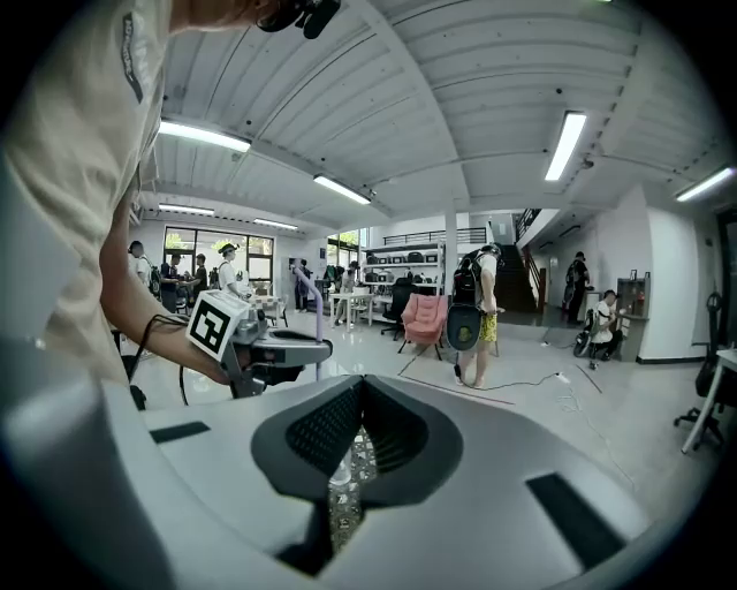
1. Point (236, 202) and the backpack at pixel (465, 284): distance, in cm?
444.1 centimeters
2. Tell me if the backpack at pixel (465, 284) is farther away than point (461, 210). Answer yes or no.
no
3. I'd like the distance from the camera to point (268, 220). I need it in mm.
4074 millimeters
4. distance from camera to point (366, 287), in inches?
152.4 inches
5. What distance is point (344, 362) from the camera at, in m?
2.207 meters
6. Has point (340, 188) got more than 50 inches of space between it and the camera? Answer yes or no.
yes
